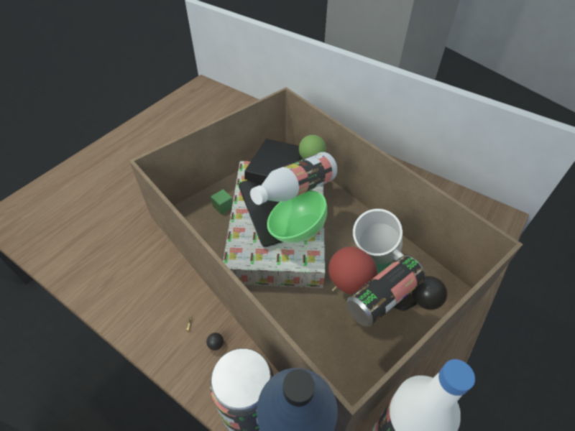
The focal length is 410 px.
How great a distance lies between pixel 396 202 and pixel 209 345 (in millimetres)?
465

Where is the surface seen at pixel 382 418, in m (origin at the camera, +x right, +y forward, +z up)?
(0.131, 0.564, -0.282)

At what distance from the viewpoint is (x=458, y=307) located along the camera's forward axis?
590mm

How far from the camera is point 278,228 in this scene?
2.597 ft

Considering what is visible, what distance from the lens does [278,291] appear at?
0.795 metres

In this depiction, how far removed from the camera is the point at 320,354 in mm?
714

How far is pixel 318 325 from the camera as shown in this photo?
749mm

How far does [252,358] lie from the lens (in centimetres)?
56.5

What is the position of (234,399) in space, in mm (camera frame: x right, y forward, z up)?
(-69, 530, -240)

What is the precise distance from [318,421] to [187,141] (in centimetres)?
62.0

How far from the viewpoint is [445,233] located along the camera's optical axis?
2.561ft

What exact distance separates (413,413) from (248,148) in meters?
0.698

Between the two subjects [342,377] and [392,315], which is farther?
[392,315]

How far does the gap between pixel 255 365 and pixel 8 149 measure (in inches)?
100.84

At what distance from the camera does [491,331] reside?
1.701 metres

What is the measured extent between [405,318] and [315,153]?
1.207ft

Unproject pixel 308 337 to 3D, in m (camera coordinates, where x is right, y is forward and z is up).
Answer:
(0.038, 0.734, -0.221)

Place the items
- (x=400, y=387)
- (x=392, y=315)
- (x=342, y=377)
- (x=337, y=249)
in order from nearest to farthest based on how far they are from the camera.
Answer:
(x=400, y=387) → (x=342, y=377) → (x=392, y=315) → (x=337, y=249)

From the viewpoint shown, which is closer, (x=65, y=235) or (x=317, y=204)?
(x=317, y=204)

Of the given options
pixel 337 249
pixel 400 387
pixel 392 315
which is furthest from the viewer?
pixel 337 249

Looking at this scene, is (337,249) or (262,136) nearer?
(337,249)

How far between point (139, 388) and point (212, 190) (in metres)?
0.999

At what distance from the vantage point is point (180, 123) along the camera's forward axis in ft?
3.742
